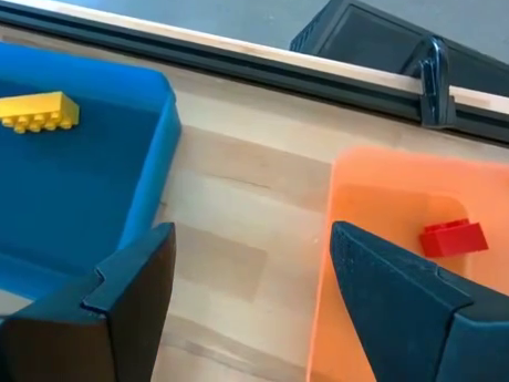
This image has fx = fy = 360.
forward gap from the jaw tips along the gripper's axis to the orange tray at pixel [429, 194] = 0.172m
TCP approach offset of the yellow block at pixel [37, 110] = 0.227m
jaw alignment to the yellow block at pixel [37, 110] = left 0.182m, up 0.003m
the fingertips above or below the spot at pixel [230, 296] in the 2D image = above
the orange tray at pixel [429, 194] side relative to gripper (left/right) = right
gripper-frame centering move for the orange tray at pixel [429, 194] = right 0.151m, down 0.055m
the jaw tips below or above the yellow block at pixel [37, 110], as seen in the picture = below
